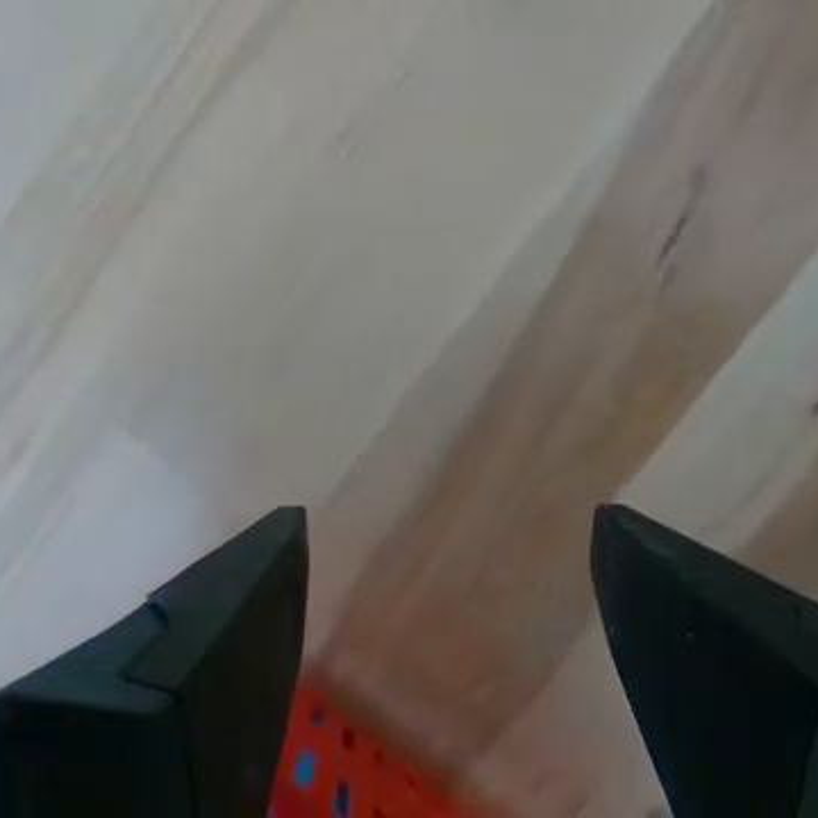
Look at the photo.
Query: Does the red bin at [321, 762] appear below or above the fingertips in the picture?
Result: In the picture, the red bin at [321, 762] is below the fingertips.
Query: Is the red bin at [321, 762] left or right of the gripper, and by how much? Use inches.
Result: 0.9 in left to line up with the red bin at [321, 762].
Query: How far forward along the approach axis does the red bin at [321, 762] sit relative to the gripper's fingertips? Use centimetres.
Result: About 0.6 cm, forward only.
